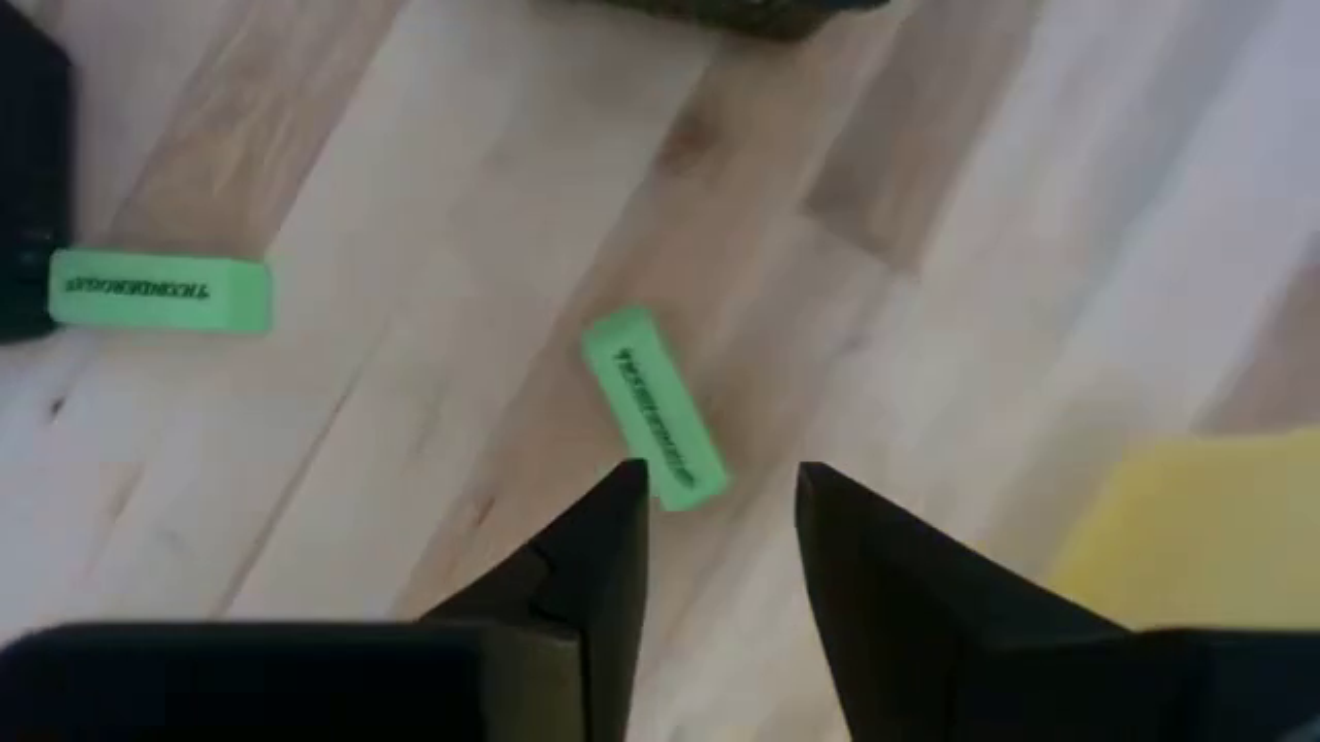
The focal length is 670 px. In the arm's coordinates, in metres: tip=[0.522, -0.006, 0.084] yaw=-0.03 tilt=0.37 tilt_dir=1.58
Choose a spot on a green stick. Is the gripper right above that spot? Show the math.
Green stick: at (650, 405)
Where the gripper would land: (704, 444)
Error right in the image ≈ -0.014 m
Error up in the image ≈ 0.011 m
Image right, in the arm's axes = (cos(yaw), sin(yaw)) = (cos(-0.03), sin(-0.03)) = (1.000, -0.030)
Image up, in the arm's axes = (-sin(yaw), cos(yaw)) = (0.030, 1.000)
Move = error right × image right + error up × image up = -0.014 × (1.000, -0.030) + 0.011 × (0.030, 1.000) = (-0.014, 0.011) m
Goal = tip + move = (0.522, -0.006) + (-0.014, 0.011) = (0.508, 0.005) m
Distance to move = √((-0.014)² + 0.011²) = 0.018 m
Lined up (within 0.02 m)? 0.018 < 0.02, so yes
